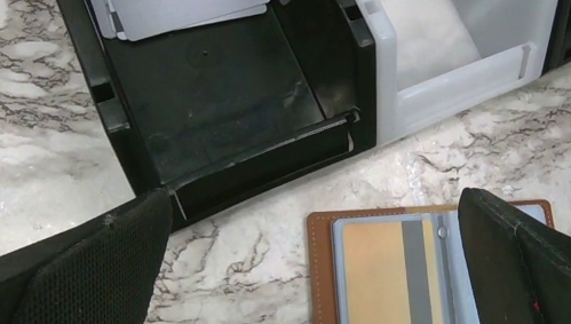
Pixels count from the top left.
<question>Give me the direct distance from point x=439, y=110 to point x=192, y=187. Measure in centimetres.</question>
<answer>14.0</answer>
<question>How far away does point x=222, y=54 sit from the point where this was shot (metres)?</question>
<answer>0.291</answer>
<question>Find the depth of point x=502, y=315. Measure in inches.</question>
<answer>4.3</answer>
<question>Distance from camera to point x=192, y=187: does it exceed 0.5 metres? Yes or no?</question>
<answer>no</answer>
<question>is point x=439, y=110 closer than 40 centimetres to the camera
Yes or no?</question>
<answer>yes</answer>
